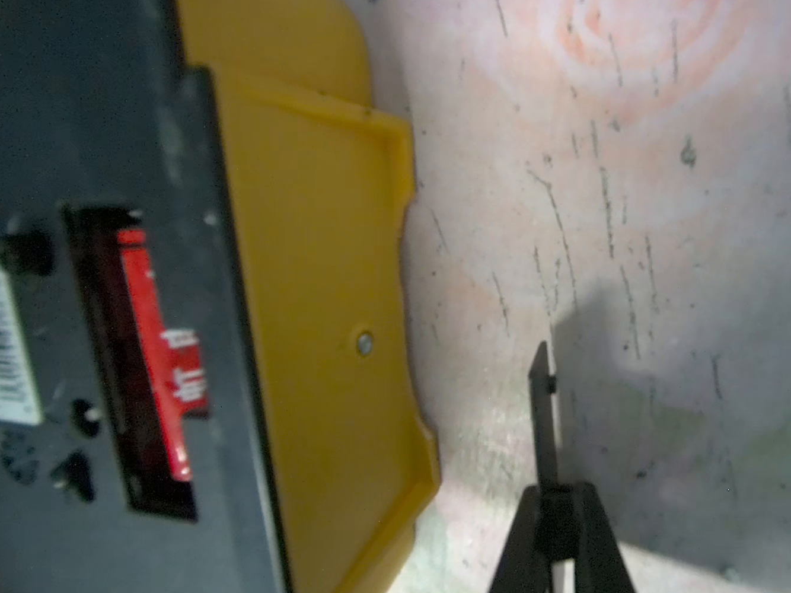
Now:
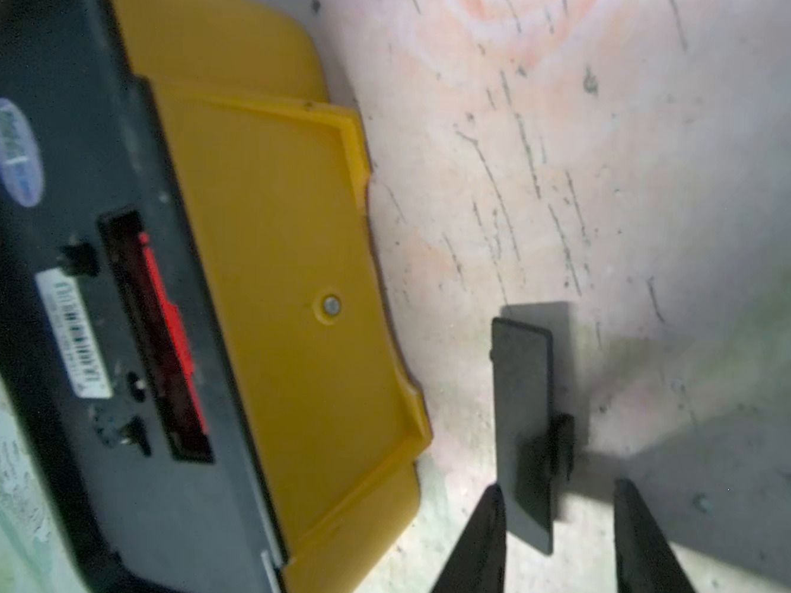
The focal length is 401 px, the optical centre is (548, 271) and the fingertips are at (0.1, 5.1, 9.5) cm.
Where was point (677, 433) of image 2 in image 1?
[715, 505]
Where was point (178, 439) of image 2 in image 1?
[138, 484]
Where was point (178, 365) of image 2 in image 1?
[150, 393]
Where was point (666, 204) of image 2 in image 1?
[745, 287]
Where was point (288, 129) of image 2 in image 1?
[337, 135]
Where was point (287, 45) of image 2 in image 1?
[341, 36]
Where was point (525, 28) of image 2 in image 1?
[627, 83]
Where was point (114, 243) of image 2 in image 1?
[82, 237]
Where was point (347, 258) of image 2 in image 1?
[381, 287]
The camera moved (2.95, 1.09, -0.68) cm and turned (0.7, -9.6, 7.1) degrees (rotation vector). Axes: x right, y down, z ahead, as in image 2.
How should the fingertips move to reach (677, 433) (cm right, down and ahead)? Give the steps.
In image 1: (715, 505)
Lens distortion: small
With the camera's turn undone = (715, 505) rotated by (-0.7, 9.6, -7.1) degrees = (834, 506)
Parallax in x = 834 - 677 = 157 px
Pixels from centre = 834 - 548 = 286 px
Depth = (focal length × move right - pixels from centre × move ahead) / parallax = (401 × 2.95 - 286 × (-0.68)) / 157 = (1182.95 - (-194.48)) / 157 = 1377.43 / 157 = 8.8 cm
Right of the camera ≈ 2.8 cm
Down from the camera ≈ 3.3 cm
From the fingertips = (right, down, depth) - fingertips = (2.8, 3.3, 8.8) - (0.1, 5.1, 9.5) = (2.7, -1.8, -0.7) cm
Between the fingers? no
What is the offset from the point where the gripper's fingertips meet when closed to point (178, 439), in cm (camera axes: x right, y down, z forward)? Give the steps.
In image 1: (138, 484)
Lens distortion: small
With the camera's turn undone = (138, 484) rotated by (-0.7, 9.6, -7.1) degrees = (278, 501)
Parallax in x = 278 - 178 = 100 px
Pixels from centre = 278 - 548 = -270 px
Depth = (focal length × move right - pixels from centre × move ahead) / parallax = (401 × 2.95 - (-270) × (-0.68)) / 100 = (1182.95 - 183.6) / 100 = 999.35 / 100 = 10.0 cm
Right of the camera ≈ -9.3 cm
Down from the camera ≈ 3.9 cm
From the fingertips = (right, down, depth) - fingertips = (-9.3, 3.9, 10.0) - (0.1, 5.1, 9.5) = (-9.4, -1.2, 0.5) cm
Between the fingers? no
